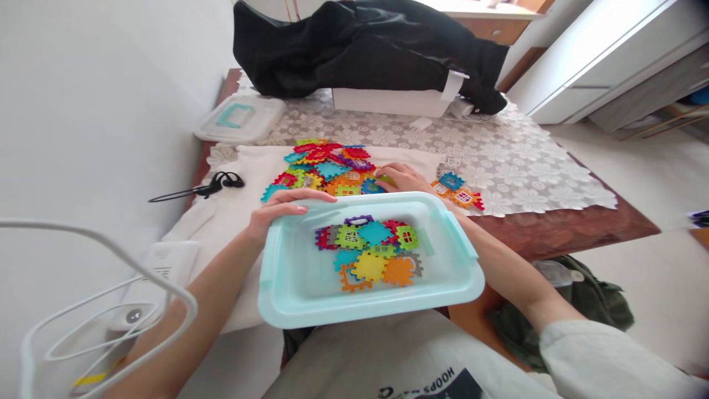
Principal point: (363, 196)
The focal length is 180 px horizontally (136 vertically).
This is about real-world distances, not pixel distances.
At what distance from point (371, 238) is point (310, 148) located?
0.957 feet

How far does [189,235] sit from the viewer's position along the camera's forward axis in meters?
0.327

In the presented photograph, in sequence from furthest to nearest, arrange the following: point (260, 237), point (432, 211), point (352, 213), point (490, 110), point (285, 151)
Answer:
1. point (490, 110)
2. point (285, 151)
3. point (352, 213)
4. point (432, 211)
5. point (260, 237)

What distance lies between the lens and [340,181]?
0.372 meters

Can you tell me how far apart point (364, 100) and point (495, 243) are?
2.003 feet

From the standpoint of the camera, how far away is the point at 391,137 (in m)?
0.505

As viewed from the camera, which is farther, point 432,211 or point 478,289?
point 432,211

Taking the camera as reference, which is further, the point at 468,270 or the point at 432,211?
the point at 432,211

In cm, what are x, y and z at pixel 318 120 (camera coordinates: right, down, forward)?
(-13.3, -29.6, 51.5)

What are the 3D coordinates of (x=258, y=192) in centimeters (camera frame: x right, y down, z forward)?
(-21.9, -1.0, 36.5)

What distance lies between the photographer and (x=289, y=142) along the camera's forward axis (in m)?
0.451

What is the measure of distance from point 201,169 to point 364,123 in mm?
448

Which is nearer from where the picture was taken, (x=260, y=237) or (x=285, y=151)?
(x=260, y=237)

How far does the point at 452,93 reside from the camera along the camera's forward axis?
44.3 cm

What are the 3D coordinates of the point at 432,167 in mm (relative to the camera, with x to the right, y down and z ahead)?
(175, -98, 443)

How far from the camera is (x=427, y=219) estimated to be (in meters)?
0.285

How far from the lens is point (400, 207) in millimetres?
310

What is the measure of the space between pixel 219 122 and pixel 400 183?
0.525m

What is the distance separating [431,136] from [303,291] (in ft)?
1.872

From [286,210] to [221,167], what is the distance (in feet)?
0.970

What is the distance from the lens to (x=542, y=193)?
441mm

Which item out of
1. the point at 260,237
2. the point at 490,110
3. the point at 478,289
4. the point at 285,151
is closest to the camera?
the point at 478,289

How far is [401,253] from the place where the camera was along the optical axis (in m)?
0.317
